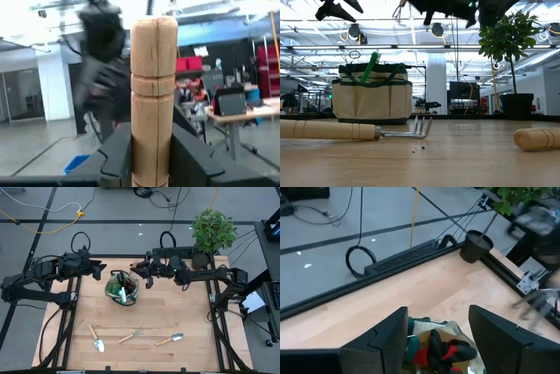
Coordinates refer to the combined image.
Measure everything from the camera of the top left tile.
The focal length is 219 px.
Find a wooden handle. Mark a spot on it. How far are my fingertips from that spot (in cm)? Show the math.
Where the fingertips would meet: pixel (146, 131), depth ~ 10.9 cm
Wooden handle: pixel (153, 99), depth ~ 8.2 cm
Ahead = object depth - fingertip depth = 8.2 - 10.9 = -2.7 cm
Right of the fingertips ~ 0.0 cm
Down from the fingertips ~ -1.6 cm
Total distance = sqrt(ahead**2 + right**2 + down**2) = sqrt((-2.7)**2 + 0.0**2 + (-1.6)**2) = 3.1 cm
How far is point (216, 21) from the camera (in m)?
4.91
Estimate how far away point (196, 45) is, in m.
4.92
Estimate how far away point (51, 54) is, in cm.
574.8
